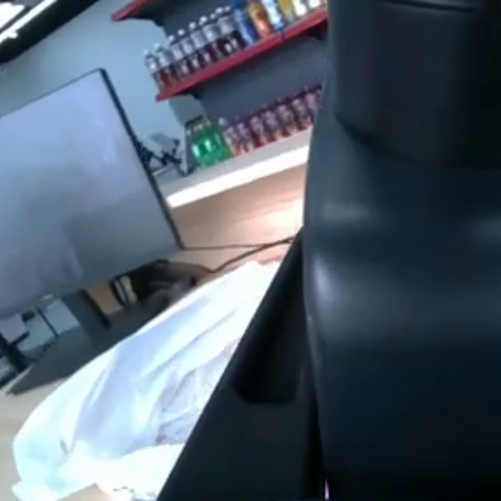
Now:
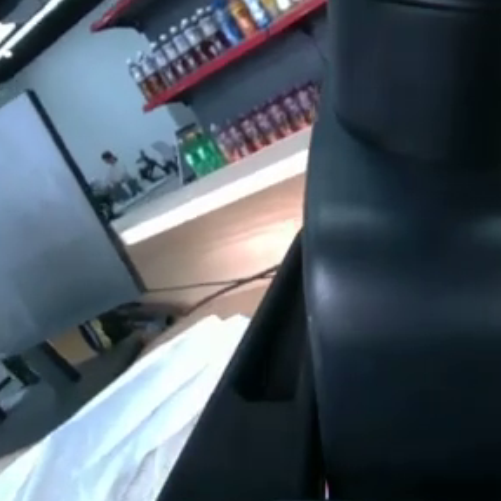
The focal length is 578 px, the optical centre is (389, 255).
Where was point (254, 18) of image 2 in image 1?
[271, 21]
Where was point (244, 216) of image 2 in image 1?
[272, 192]
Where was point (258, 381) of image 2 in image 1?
on the gripper
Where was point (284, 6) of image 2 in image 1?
[301, 12]
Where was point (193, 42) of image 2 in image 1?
[211, 39]
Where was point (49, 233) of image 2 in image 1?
[105, 192]
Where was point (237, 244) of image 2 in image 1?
[262, 216]
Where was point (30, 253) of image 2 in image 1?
[86, 208]
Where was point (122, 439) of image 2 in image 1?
[172, 358]
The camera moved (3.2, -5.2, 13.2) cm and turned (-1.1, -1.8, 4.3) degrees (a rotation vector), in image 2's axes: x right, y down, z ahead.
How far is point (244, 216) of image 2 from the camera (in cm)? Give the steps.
In image 1: (272, 192)
Lens distortion: small
Without the rotation = (272, 192) rotated by (1.1, 1.8, -4.3) degrees = (286, 189)
Shift in x = 286 - 244 = 42 px
Pixels from centre = 286 - 389 = -103 px
Depth = (focal length * move right - pixels from centre * move ahead) / shift = (578 * 3.2 - (-103) * 13.2) / 42 = (1849.6 - (-1359.6)) / 42 = 3209.2 / 42 = 76.4 cm
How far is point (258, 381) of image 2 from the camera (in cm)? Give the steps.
In image 1: it moves with the camera, so can't triangulate
Depth ≈ 8.4 cm
